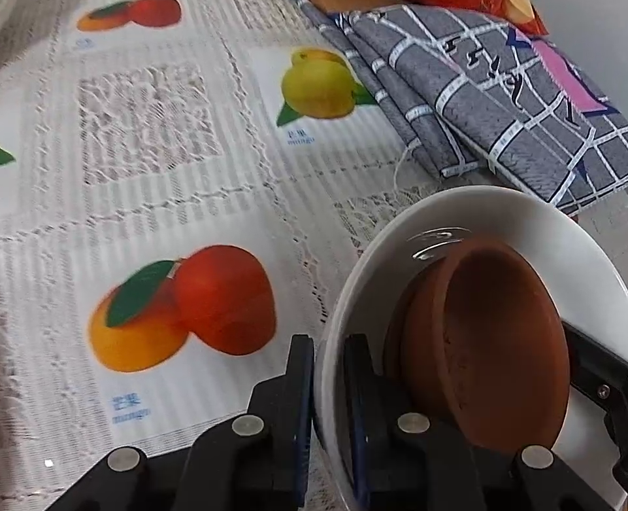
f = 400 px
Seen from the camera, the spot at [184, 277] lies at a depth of 175mm.
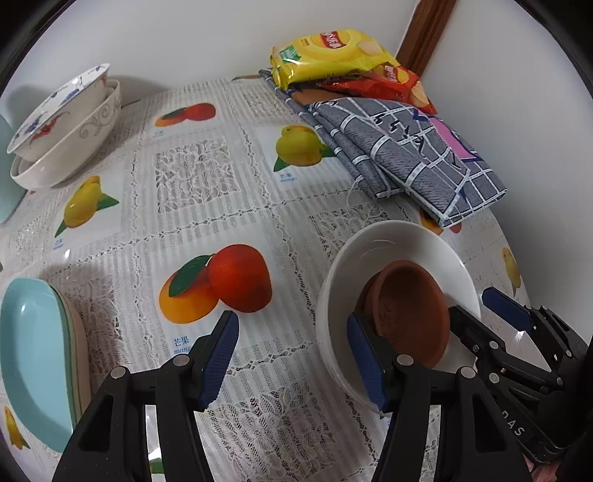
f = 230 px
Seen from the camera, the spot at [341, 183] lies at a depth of 218mm.
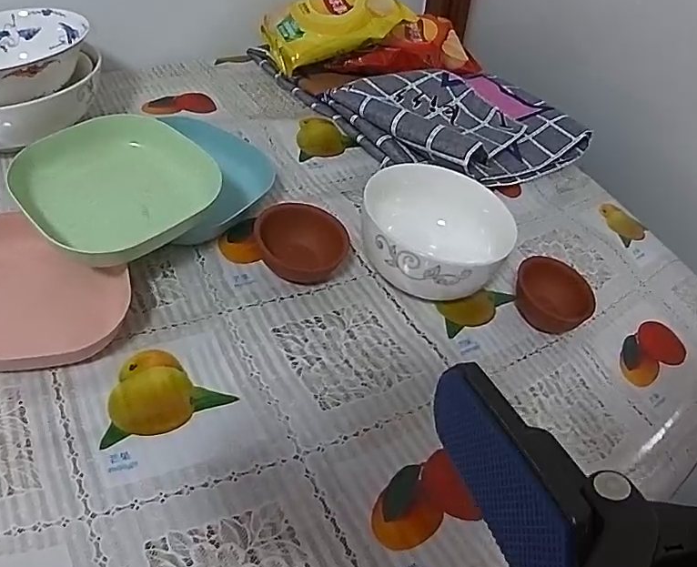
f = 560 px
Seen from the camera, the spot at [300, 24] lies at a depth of 621mm.
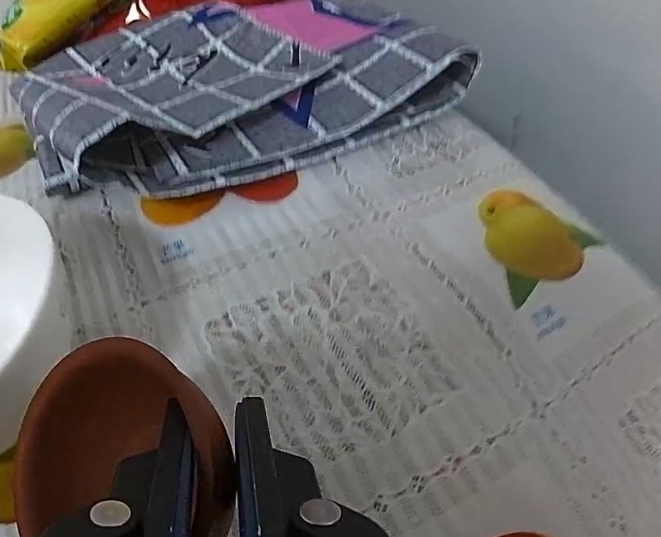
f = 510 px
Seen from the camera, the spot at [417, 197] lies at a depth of 259mm.
